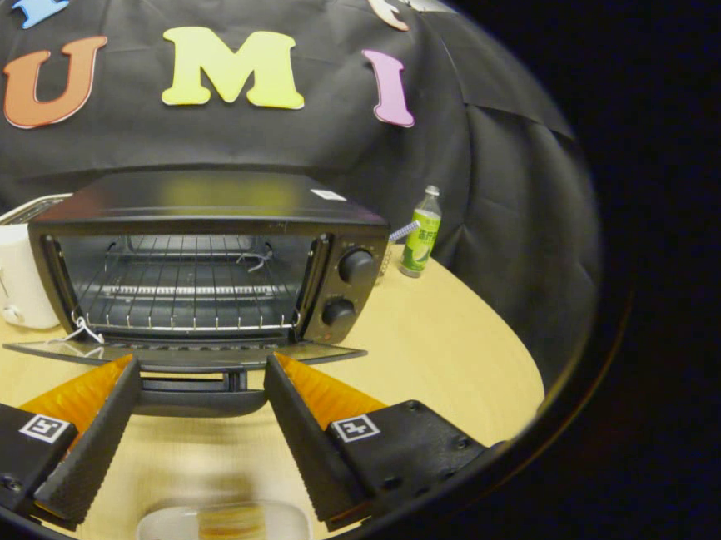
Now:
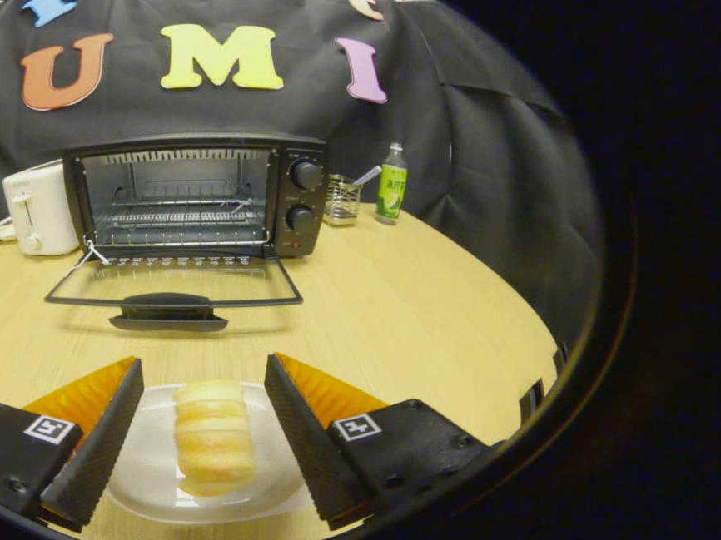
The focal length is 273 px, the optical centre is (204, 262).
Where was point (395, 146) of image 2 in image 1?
[430, 190]
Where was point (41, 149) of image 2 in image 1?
[25, 175]
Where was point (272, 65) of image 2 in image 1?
[292, 79]
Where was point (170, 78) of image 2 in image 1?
[173, 92]
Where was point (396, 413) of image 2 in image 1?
on the gripper
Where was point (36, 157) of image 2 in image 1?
[20, 184]
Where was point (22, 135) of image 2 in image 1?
[5, 156]
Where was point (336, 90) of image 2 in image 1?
[362, 112]
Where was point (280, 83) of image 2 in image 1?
[300, 102]
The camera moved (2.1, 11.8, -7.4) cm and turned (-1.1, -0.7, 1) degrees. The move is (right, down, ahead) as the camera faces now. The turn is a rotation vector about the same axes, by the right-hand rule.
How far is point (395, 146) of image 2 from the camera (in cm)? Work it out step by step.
Match in image 1: (430, 190)
Lens distortion: too large to triangulate
Estimated depth ≈ 43.5 cm
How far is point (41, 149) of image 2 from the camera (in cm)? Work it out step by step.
Match in image 1: (25, 175)
Lens distortion: too large to triangulate
Estimated depth ≈ 63.2 cm
